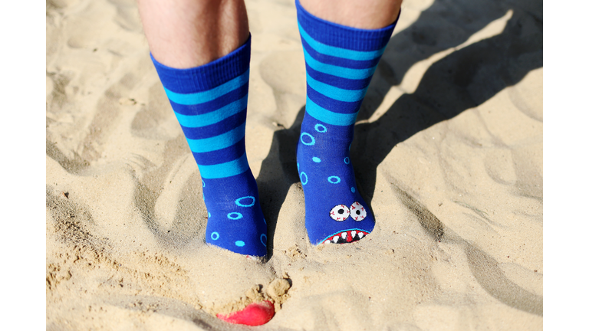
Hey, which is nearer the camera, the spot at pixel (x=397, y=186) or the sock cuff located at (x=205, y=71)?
the sock cuff located at (x=205, y=71)

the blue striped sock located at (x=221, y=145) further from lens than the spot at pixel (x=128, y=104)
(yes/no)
no

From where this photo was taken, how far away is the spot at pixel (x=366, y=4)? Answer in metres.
about 0.577 metres

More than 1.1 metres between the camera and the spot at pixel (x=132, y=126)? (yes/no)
no

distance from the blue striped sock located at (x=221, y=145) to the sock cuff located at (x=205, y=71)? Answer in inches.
about 4.3 inches

